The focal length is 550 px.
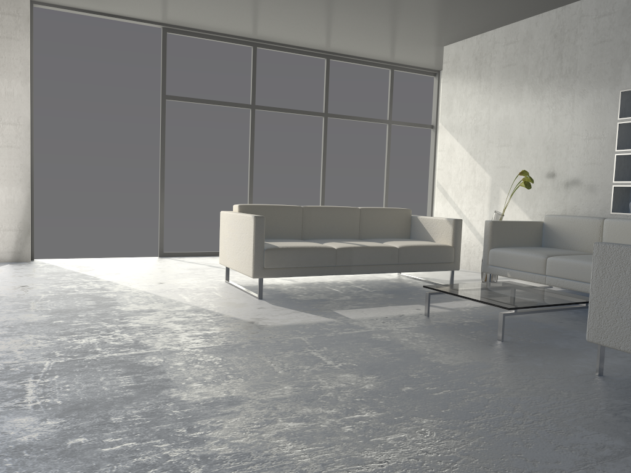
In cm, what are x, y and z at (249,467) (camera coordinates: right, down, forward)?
(-18, 64, 151)

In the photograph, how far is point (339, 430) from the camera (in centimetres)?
176

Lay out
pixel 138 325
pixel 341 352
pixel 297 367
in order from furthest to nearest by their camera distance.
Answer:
pixel 138 325, pixel 341 352, pixel 297 367

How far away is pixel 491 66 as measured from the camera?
18.4 ft

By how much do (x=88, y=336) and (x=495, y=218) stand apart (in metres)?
3.60

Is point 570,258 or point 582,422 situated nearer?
point 582,422

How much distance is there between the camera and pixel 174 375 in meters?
2.22

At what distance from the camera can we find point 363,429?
5.82ft

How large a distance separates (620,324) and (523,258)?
1.97 metres

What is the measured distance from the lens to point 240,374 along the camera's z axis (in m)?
2.27

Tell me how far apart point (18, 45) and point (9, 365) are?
396cm

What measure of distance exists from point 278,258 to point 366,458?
2.38 meters

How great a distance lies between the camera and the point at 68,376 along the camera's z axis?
85.2 inches

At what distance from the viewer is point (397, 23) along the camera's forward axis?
216 inches

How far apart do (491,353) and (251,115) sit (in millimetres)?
4453

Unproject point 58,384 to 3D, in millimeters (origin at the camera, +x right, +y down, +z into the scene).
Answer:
(-979, 562, 2080)

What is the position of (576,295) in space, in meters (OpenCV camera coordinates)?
(1.61, 0.37, 3.37)

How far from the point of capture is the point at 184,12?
17.7 feet

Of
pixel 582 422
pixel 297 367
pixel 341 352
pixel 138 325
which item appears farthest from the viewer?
pixel 138 325

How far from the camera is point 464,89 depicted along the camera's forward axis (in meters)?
5.96

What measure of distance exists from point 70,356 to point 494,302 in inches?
86.3

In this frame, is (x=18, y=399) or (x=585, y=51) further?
(x=585, y=51)

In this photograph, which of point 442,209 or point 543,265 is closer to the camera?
point 543,265
